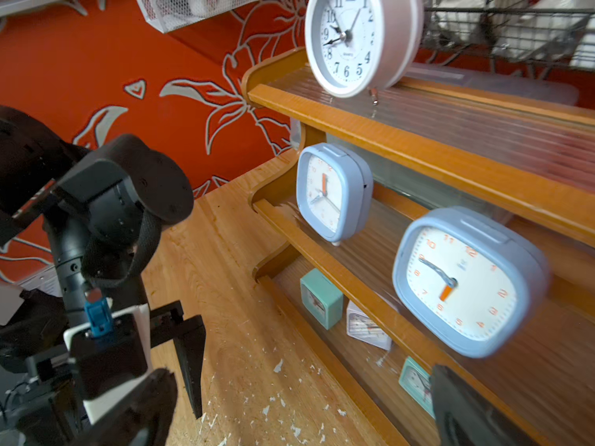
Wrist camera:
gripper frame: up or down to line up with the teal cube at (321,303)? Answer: You'd move down.
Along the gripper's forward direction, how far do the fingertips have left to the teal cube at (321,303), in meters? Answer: About 0.219 m, forward only.
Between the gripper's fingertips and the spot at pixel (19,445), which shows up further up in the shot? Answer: The gripper's fingertips are further up in the shot.
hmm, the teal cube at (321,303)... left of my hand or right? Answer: Looks like right.
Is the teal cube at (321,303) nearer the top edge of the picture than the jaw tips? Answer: Yes.
